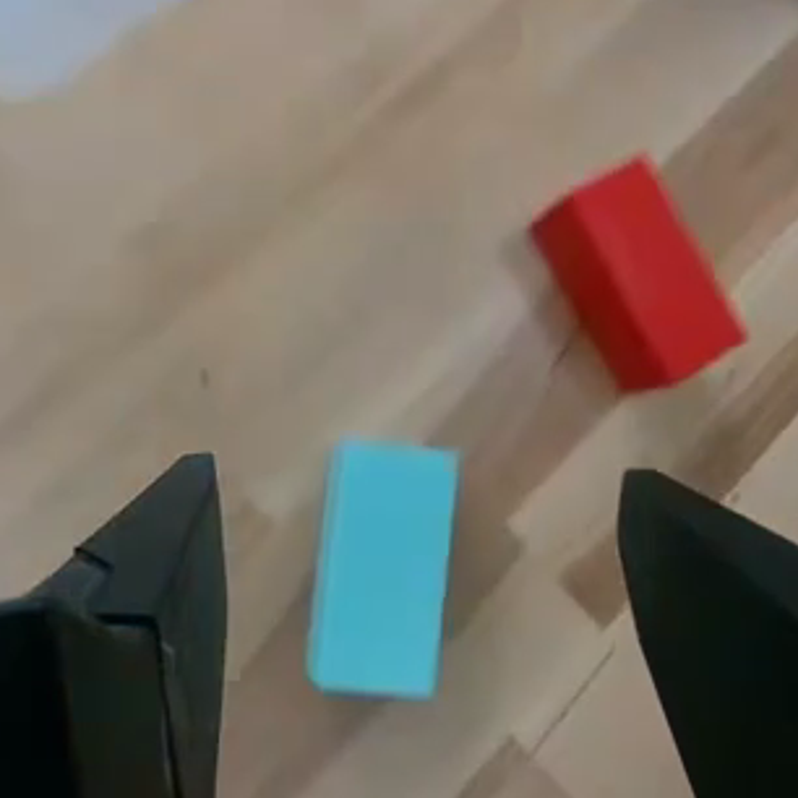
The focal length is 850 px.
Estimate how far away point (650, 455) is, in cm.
25.8
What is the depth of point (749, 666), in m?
0.07
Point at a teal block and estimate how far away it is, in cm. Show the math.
Pixel: (392, 486)
Endpoints: (369, 696), (395, 444)
Apparent size = √((395 − 369)² + (696 − 444)²) = 253 px
Real size ≈ 6.3 cm
Depth = focal length × real size ÷ apparent size = 850 × 6.3 ÷ 253 = 21.2 cm
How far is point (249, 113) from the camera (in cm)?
24.7
